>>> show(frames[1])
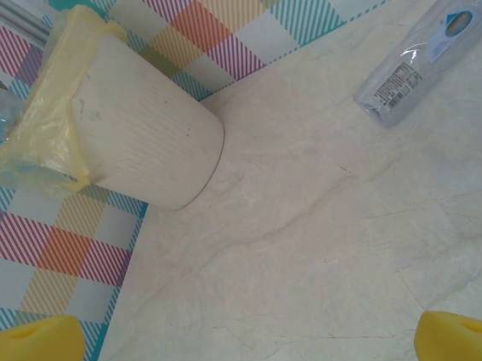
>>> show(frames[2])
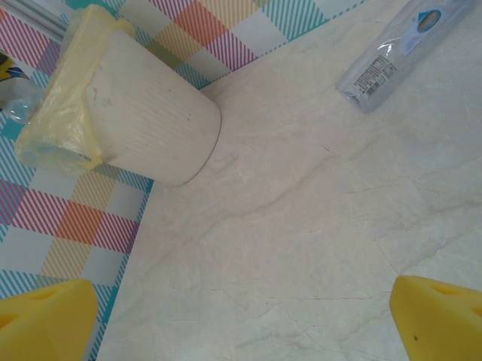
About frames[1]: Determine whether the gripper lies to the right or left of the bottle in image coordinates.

left

